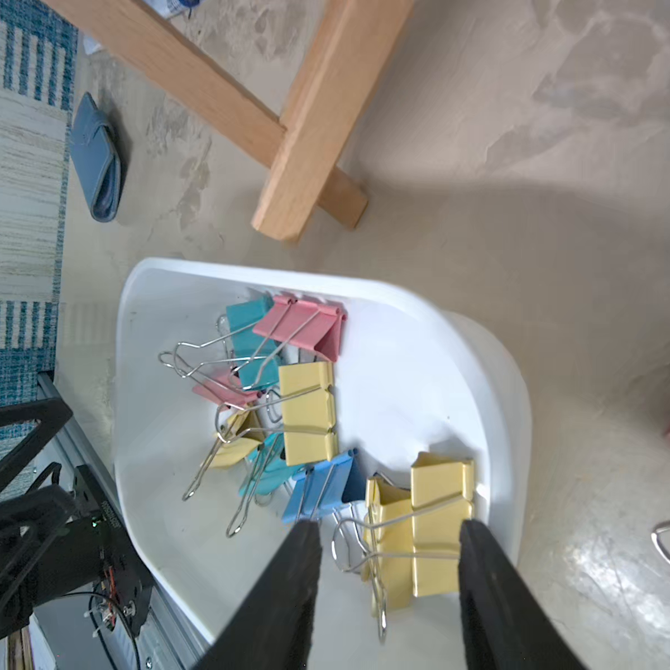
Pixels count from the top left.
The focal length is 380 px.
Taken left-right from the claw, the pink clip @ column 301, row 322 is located 5 cm left.
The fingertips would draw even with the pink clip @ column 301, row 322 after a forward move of 11 cm.
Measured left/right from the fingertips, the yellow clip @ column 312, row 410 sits 4 cm left.
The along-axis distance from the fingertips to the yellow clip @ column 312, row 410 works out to 10 cm.
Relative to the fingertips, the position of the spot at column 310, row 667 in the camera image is lower.
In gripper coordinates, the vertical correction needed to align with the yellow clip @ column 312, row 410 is 4 cm down.
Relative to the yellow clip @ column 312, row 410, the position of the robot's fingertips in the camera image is lower.
